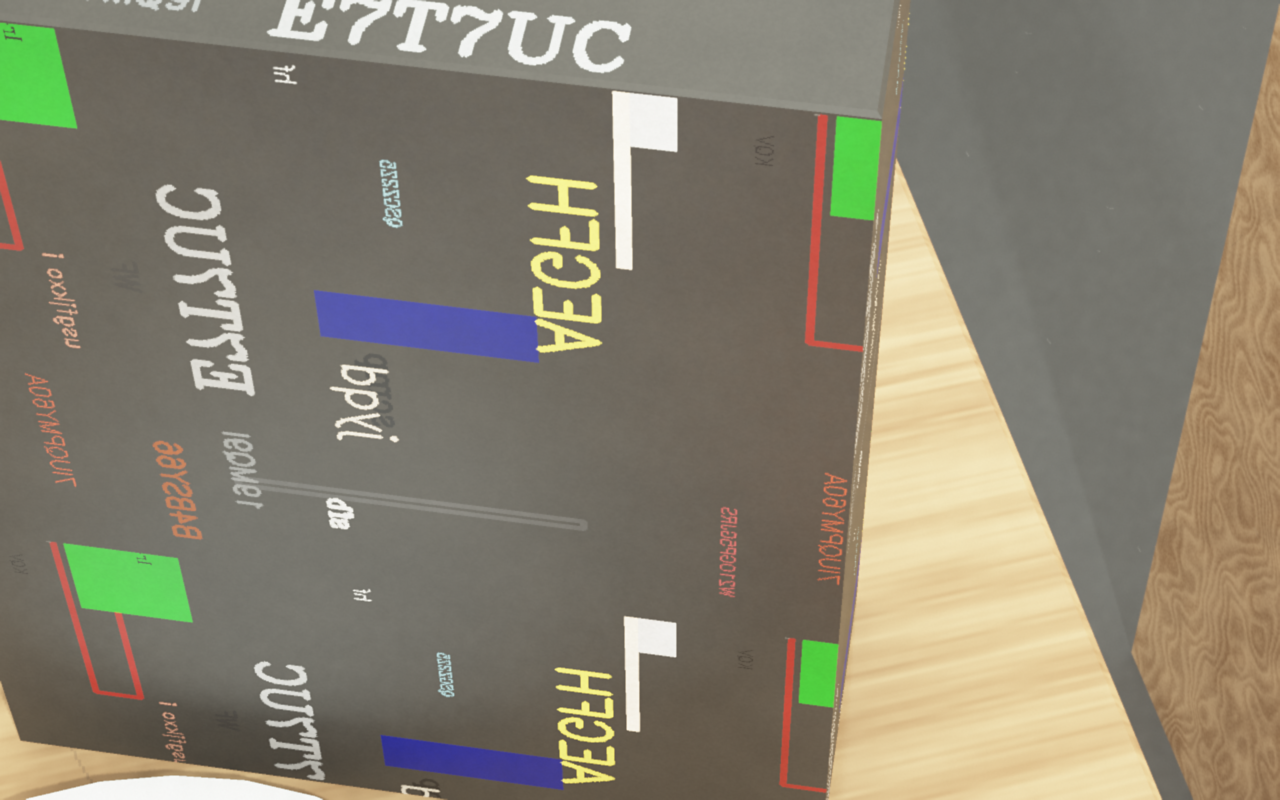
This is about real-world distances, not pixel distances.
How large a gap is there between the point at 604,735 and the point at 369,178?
159 millimetres

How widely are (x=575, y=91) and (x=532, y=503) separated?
0.346ft

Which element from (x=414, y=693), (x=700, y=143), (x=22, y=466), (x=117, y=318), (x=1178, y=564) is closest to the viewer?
(x=700, y=143)

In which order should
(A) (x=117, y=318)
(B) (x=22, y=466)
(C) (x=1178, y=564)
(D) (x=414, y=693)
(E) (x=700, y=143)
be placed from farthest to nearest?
(C) (x=1178, y=564)
(D) (x=414, y=693)
(B) (x=22, y=466)
(A) (x=117, y=318)
(E) (x=700, y=143)

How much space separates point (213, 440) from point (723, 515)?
3.52 inches

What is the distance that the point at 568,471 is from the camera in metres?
0.503

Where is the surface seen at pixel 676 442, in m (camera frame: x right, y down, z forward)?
(0.006, 0.007, 0.491)

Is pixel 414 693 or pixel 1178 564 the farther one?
pixel 1178 564

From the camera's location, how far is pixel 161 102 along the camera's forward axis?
0.444 m

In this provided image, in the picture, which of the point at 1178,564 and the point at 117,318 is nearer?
the point at 117,318

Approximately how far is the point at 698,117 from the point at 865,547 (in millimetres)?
226

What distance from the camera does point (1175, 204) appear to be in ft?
5.844

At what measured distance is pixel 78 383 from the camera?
0.505 meters

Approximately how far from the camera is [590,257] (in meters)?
0.457

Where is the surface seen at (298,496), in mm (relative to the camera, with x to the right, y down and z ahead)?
(-60, 17, 522)

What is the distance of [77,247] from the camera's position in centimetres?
47.5

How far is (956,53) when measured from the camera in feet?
6.100

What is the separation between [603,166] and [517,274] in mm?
31

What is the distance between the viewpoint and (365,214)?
0.457m

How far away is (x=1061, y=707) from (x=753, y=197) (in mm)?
209

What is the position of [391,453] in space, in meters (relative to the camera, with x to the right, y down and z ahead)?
(-0.043, 0.009, 0.507)

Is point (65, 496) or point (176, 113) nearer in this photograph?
point (176, 113)

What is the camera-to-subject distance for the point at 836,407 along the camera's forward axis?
0.477 metres
